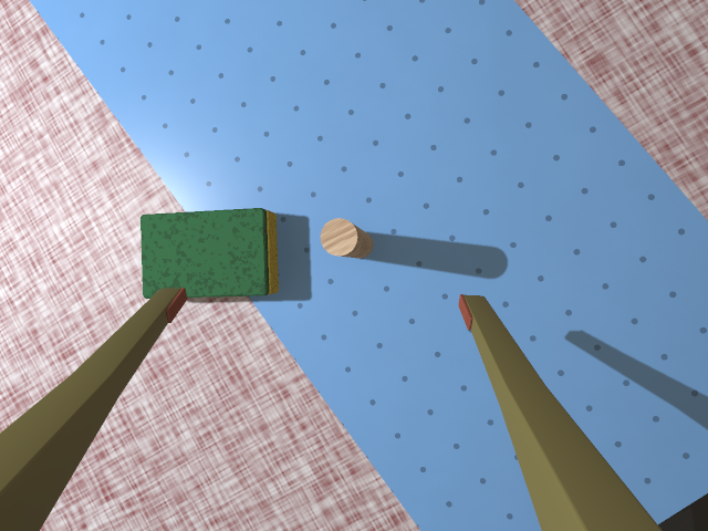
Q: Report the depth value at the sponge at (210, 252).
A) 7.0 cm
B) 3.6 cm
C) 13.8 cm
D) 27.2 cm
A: D
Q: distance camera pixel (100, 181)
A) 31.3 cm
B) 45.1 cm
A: A
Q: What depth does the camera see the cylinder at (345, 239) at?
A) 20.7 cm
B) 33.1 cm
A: A
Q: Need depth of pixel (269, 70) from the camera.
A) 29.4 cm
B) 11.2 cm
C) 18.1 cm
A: A
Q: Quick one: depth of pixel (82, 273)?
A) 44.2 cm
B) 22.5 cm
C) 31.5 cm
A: C
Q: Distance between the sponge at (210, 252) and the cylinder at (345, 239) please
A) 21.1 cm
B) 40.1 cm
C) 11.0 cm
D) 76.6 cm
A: C
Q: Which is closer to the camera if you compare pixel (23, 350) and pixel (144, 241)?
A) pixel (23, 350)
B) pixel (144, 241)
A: B
